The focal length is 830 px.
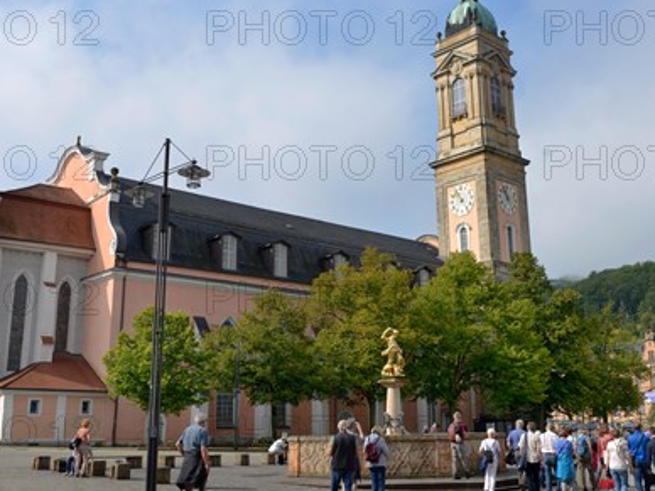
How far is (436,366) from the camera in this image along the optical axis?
44234mm

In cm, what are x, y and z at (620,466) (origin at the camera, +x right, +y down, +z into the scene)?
(674, 509, 1908)

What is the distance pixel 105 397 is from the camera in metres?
44.6

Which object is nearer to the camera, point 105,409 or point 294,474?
point 294,474

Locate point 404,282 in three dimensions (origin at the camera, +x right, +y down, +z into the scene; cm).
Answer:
(396, 191, 4285)

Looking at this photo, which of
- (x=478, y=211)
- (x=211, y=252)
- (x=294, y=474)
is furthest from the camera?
(x=478, y=211)

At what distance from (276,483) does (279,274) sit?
33.3 m

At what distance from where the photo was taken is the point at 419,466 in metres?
23.6

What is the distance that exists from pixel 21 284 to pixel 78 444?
25.6 metres

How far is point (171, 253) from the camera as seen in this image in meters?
50.5

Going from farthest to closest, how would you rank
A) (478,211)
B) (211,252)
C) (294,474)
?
(478,211) → (211,252) → (294,474)

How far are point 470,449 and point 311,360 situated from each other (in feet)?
54.9

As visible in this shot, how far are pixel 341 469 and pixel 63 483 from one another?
9.30m

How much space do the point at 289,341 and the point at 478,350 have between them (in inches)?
426

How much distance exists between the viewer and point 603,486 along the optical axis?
24.3m

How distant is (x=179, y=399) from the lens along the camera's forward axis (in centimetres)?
3786

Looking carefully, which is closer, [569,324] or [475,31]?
[569,324]

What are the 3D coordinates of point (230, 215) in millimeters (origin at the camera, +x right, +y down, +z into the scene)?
(-6813, -2156, 59187)

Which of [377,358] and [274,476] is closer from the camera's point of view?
[274,476]

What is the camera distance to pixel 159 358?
16891 millimetres

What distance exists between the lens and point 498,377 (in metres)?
43.7

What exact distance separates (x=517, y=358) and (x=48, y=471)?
25.3 m

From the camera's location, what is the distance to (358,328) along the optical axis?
40.8m
